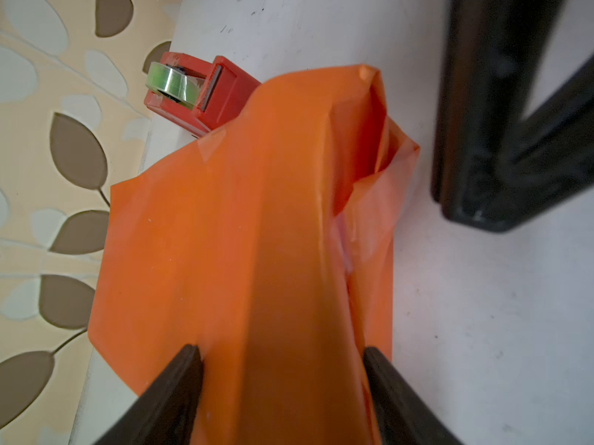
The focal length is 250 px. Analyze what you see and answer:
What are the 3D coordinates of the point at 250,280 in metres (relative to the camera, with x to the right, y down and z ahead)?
(-0.016, 0.018, 0.083)

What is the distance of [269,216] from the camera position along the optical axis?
0.09 meters

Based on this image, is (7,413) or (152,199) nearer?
(152,199)

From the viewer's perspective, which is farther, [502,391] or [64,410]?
[64,410]

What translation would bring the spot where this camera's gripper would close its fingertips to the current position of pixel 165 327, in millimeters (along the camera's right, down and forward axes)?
(-61, -1, 29)

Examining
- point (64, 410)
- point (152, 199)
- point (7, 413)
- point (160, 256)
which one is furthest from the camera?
point (64, 410)

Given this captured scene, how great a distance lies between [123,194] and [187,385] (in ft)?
0.60

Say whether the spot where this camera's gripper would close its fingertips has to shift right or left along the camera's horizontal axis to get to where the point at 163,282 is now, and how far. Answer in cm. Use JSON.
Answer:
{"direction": "left", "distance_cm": 6.9}

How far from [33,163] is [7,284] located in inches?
6.44

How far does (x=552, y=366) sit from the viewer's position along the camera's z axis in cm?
9.7

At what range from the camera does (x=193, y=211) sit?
0.429 feet

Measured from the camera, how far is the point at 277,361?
0.07 metres

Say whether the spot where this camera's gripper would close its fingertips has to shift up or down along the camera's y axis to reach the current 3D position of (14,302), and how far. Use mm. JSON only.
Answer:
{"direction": "down", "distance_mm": 54}

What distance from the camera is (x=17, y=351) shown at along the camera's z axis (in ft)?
1.06

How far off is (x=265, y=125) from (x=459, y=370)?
0.13 metres

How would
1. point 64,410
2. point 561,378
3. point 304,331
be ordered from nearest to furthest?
point 304,331
point 561,378
point 64,410

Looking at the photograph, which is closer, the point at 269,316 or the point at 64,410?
the point at 269,316

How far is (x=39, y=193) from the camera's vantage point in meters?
0.34

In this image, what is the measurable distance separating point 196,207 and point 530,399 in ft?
0.53

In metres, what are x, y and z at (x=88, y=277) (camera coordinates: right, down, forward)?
(-0.346, 0.085, 0.389)

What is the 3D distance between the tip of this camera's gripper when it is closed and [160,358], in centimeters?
7.0

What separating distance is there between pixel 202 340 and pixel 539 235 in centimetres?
14.2

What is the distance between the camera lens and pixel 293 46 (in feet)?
0.78

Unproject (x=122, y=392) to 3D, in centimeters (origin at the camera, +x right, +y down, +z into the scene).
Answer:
(-21.0, 19.1, 28.4)

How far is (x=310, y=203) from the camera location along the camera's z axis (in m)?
0.08

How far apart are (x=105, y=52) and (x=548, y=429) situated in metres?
0.64

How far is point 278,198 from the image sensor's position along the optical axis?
0.09 meters
